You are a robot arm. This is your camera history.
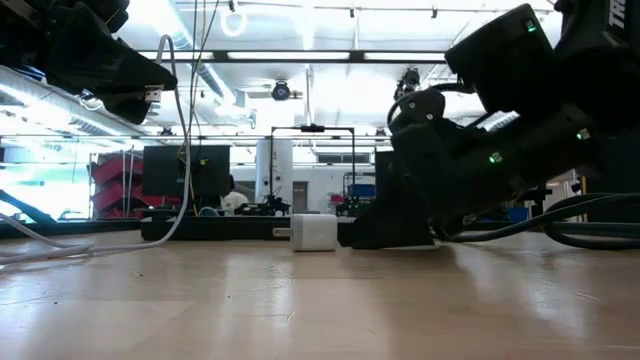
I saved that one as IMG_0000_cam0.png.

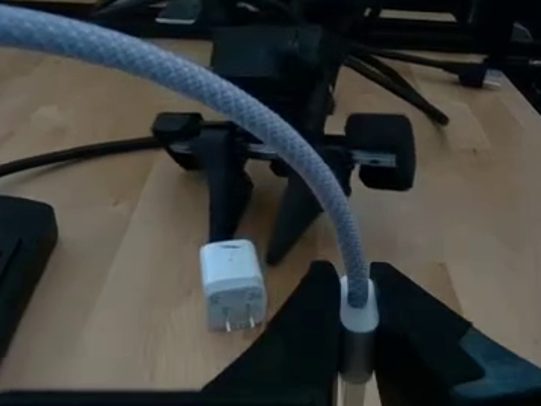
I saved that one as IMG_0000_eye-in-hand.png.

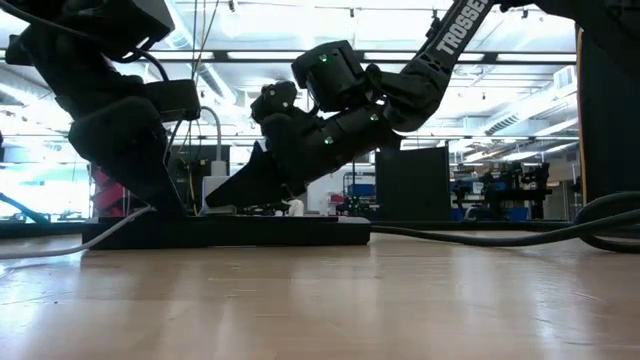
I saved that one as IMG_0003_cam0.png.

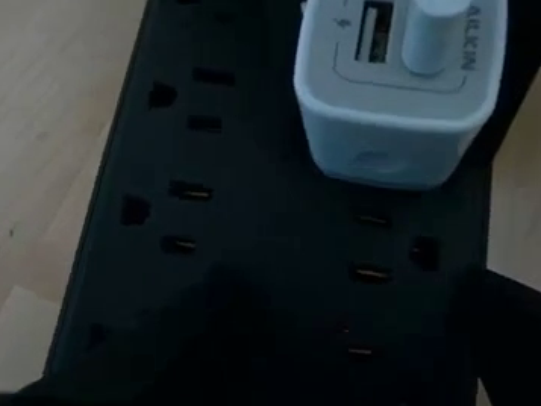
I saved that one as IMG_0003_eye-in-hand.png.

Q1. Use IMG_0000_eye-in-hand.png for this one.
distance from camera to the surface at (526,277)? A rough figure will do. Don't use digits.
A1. Thirty-one centimetres.

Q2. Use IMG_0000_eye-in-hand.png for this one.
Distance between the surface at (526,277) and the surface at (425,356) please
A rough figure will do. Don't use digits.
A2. Twenty-nine centimetres.

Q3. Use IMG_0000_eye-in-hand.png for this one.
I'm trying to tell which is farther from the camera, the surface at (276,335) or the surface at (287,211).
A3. The surface at (287,211).

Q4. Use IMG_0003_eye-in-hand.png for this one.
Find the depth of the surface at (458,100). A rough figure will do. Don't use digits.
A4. Seven centimetres.

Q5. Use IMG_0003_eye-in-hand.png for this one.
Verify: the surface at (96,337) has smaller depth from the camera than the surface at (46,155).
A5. Yes.

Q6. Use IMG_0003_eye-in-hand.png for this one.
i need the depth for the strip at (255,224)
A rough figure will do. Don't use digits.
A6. Eleven centimetres.

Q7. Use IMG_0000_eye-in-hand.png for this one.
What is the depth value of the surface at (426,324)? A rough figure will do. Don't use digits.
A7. Seven centimetres.

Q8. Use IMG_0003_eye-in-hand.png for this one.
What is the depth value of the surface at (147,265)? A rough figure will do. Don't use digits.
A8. Eleven centimetres.

